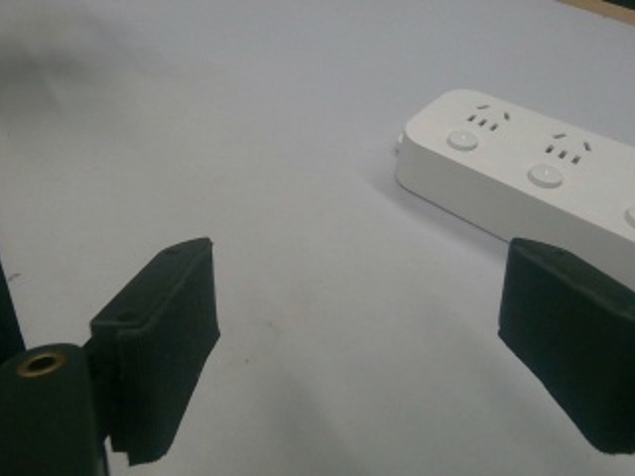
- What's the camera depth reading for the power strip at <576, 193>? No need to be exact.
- roughly 19 cm
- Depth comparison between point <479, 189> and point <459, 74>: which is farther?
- point <459, 74>
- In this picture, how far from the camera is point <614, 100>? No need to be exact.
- roughly 30 cm
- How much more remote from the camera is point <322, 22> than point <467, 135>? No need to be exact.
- roughly 18 cm
